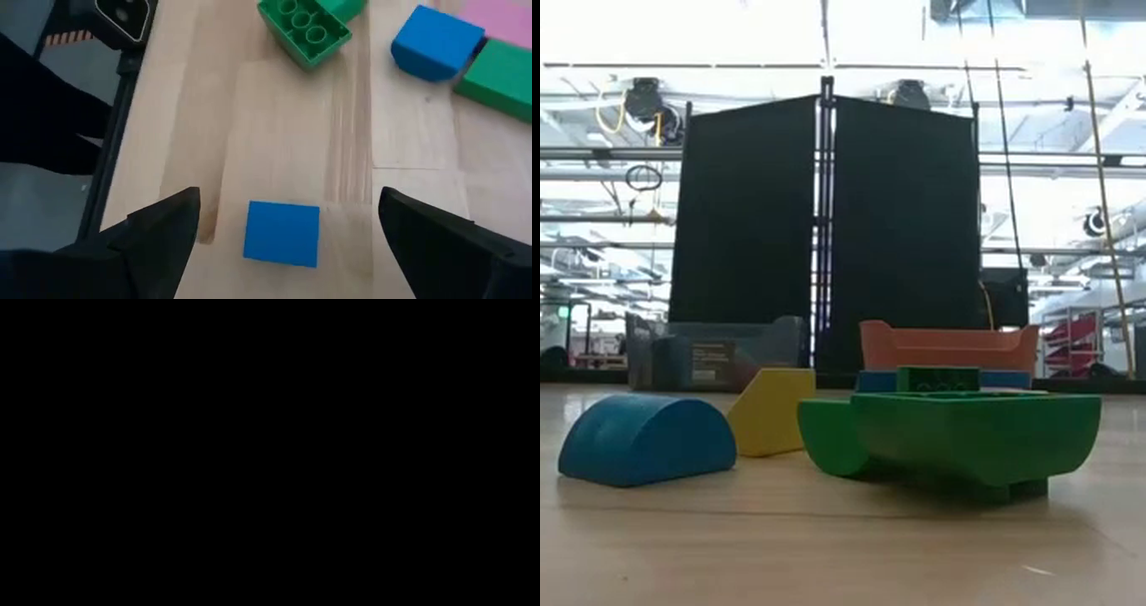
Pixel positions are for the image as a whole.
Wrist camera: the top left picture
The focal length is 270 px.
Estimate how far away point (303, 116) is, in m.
0.175
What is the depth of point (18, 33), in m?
1.532
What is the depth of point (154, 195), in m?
0.189
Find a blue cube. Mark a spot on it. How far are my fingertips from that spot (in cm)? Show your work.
Where the fingertips would meet: at (292, 196), depth ~ 10.9 cm
Blue cube: at (282, 235), depth ~ 13.9 cm
Forward = object depth - fingertip depth = 13.9 - 10.9 = 3.0 cm
Right of the fingertips ~ -0.2 cm
Down from the fingertips ~ 2.5 cm
Total distance = sqrt(forward**2 + right**2 + down**2) = sqrt(3.0**2 + (-0.2)**2 + 2.5**2) = 3.9 cm
